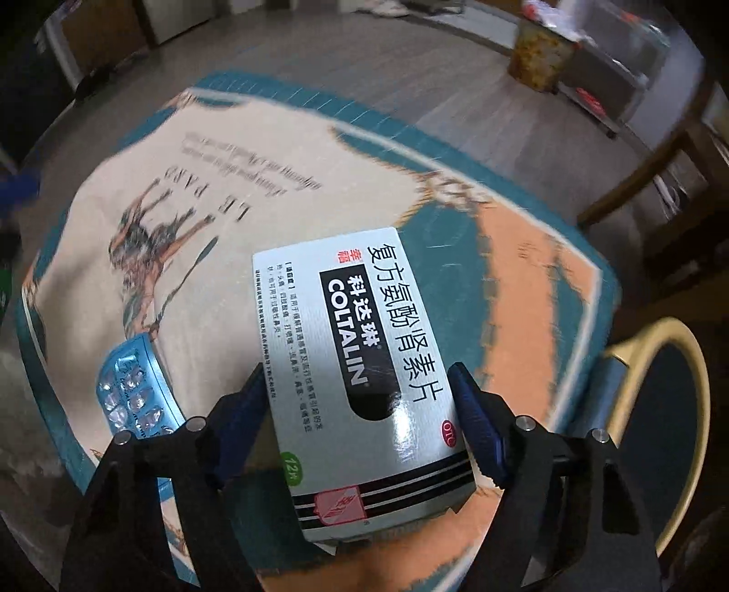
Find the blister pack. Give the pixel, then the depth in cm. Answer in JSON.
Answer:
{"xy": [137, 392], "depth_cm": 11.3}

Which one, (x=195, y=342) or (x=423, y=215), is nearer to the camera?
(x=195, y=342)

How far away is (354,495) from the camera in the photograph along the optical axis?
7.5cm

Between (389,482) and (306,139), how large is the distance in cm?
21.1

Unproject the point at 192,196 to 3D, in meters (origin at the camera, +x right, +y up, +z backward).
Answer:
(-0.120, 0.073, -0.164)

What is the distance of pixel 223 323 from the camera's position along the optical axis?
13.7 cm

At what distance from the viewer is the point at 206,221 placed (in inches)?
6.20

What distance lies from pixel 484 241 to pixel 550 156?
0.643m

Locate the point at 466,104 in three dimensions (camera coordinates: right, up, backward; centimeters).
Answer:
(27.8, 51.3, -57.5)

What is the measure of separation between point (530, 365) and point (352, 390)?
0.101m

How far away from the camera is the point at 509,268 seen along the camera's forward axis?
14.8 centimetres

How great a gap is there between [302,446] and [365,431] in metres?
0.022

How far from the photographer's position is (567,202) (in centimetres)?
47.6

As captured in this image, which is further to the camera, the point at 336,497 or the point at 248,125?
the point at 248,125

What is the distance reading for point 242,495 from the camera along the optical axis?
0.105m

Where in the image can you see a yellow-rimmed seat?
[661,410]

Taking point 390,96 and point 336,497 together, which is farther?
point 390,96

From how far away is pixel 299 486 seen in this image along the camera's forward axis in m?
0.075

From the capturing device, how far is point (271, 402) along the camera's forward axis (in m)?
0.091

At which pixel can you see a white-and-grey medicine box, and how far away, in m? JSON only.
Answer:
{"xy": [360, 364], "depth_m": 0.097}
